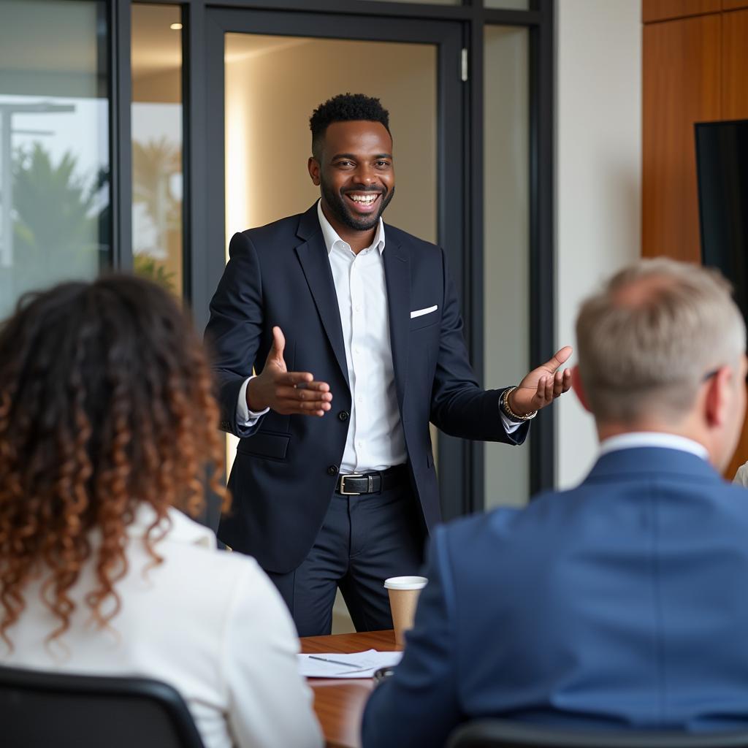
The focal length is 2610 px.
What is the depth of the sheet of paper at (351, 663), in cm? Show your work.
Edge pixels: (299, 664), (401, 658)
True size: about 15.7 cm
Size in the image = sqrt((401 - 299)^2 + (664 - 658)^2) = 102 px
Depth = focal length * true size / size in the image = 2610 * 15.7 / 102 = 401.7 cm
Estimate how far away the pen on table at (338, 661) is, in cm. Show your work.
Edge pixels: (309, 655), (362, 666)
True size: about 8.4 cm
Size in the image = sqrt((362 - 309)^2 + (666 - 655)^2) = 54 px
Depth = focal length * true size / size in the image = 2610 * 8.4 / 54 = 406.0 cm
